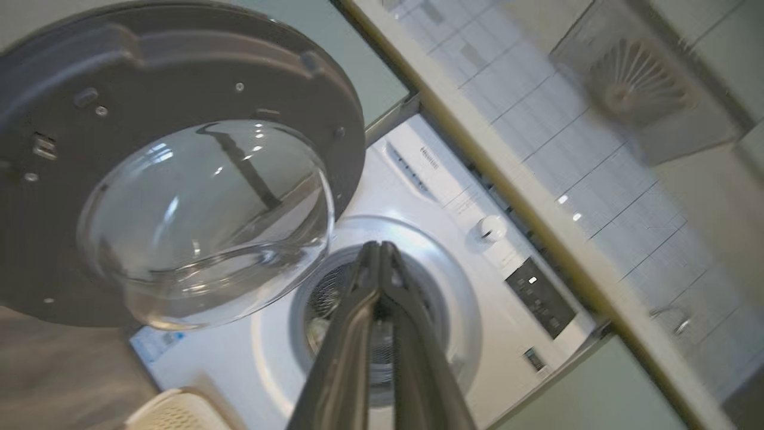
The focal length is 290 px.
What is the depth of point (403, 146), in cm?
62.2
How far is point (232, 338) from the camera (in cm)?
60.5
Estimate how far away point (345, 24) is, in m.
0.65
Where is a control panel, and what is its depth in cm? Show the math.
Location: (539, 295)
Edge pixels: (517, 268), (565, 327)
Size in pixels = √((565 − 517)² + (327 − 268)²) = 76 px
True size ≈ 14.5 cm
Distance from the camera = focal length × true size / size in pixels = 290 × 14.5 / 76 = 55.3 cm
